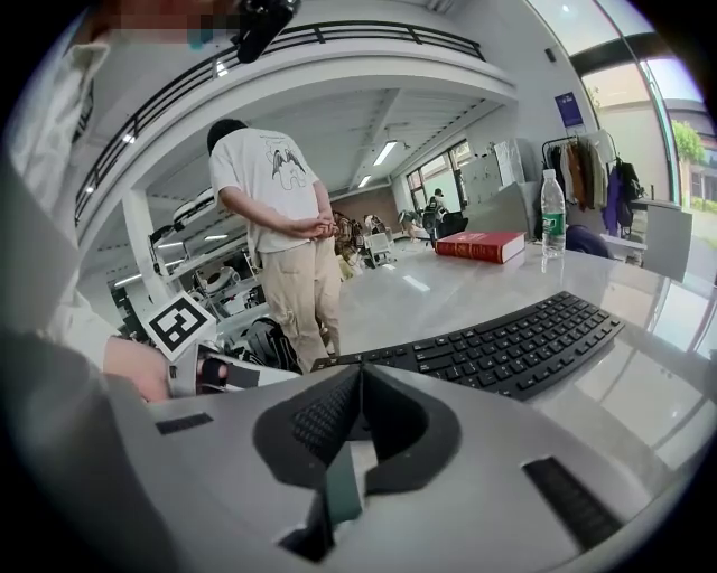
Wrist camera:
- How far away does point (496, 160) sit from the point where this was shot? Give it in millimetres.
- 1712 mm
- Locate the red book with one point.
- (483, 246)
- Is point (236, 285) less than 4000 mm out from the lens?
- yes
- Can you tell me whether the keyboard at pixel (505, 341) or point (508, 363) is closer to the camera?
- point (508, 363)
